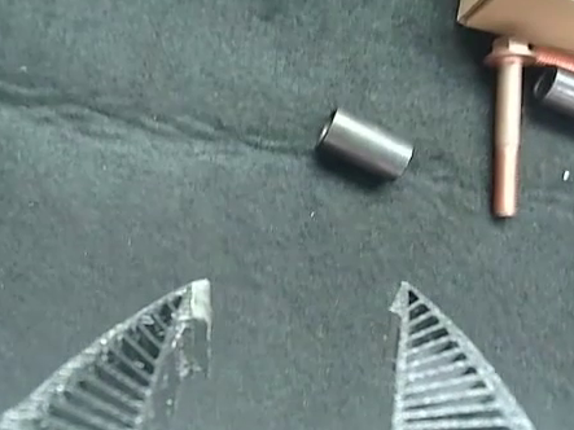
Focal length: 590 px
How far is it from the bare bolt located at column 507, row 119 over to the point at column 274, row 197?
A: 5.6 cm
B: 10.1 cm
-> B
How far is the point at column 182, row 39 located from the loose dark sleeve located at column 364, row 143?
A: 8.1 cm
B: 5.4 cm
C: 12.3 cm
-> A
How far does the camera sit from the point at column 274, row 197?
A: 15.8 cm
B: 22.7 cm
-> B
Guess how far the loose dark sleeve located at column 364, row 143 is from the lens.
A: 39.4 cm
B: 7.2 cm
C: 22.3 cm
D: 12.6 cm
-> C
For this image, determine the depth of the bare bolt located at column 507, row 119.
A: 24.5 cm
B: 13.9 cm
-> A
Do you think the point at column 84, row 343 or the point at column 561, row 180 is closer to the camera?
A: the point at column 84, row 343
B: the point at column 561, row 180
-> A
